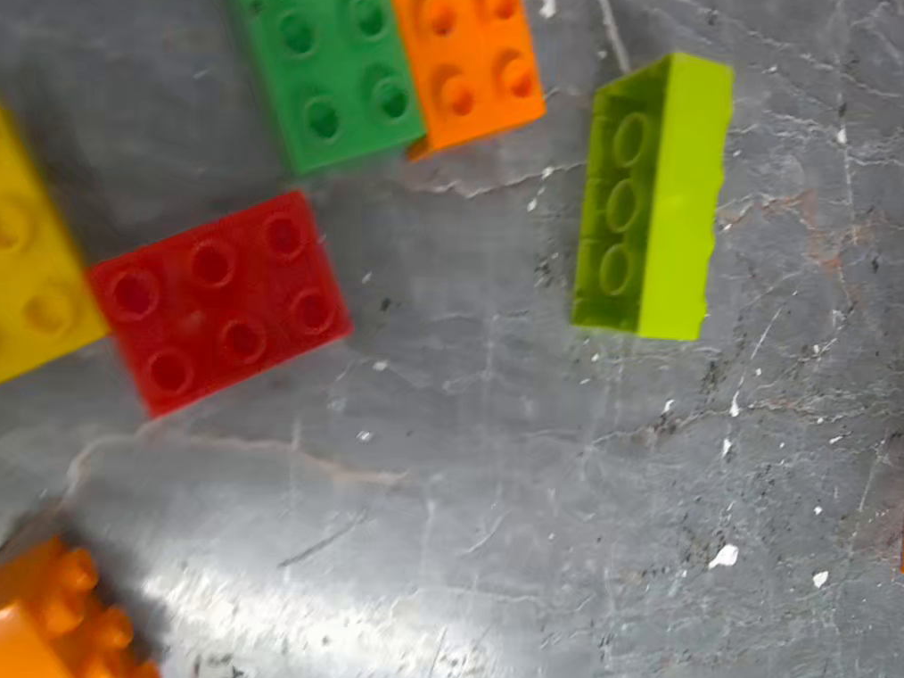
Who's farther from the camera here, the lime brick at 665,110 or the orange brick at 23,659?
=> The lime brick.
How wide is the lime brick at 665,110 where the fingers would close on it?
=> 3.6 cm.
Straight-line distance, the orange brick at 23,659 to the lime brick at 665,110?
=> 17.9 cm.
